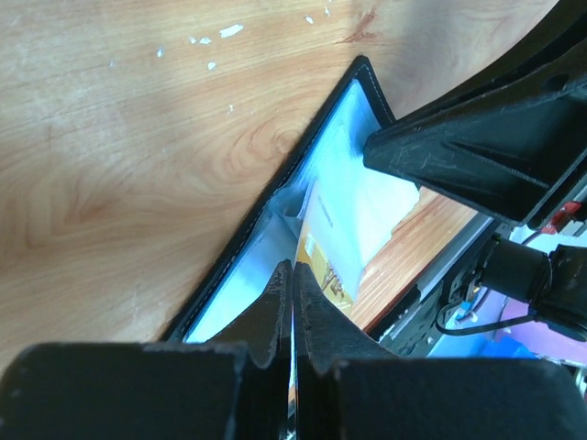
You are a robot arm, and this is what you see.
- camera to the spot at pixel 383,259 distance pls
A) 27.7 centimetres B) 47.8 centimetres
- A
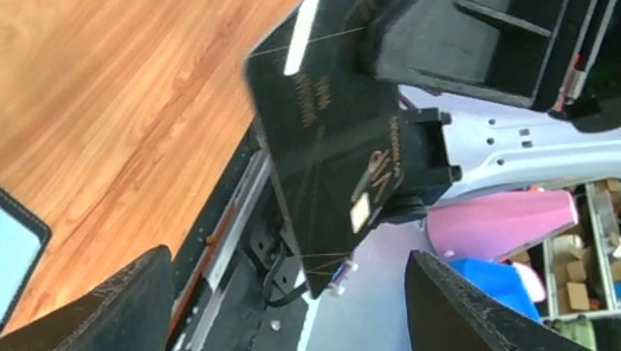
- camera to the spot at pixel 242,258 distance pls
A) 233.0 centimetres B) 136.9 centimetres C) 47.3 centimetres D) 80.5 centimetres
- C
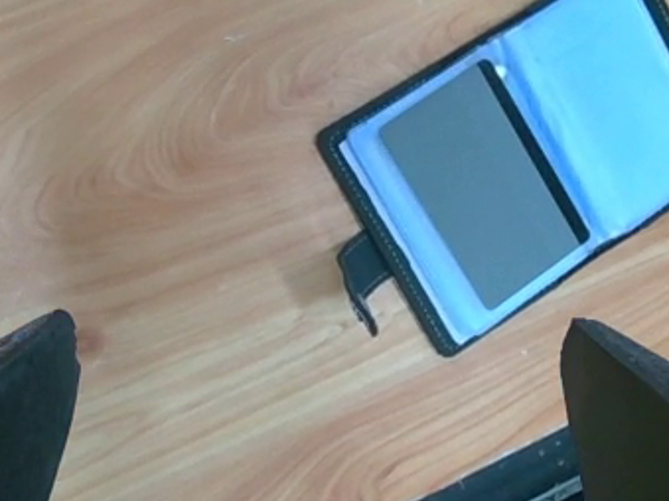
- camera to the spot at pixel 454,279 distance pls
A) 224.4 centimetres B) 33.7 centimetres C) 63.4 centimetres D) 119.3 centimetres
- B
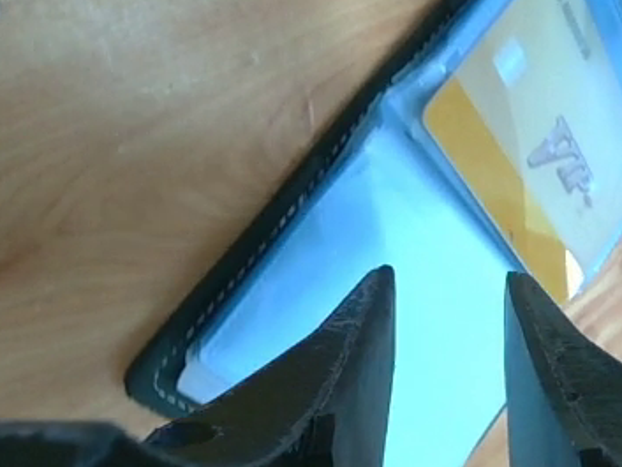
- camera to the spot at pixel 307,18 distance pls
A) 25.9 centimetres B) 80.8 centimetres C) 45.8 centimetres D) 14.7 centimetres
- D
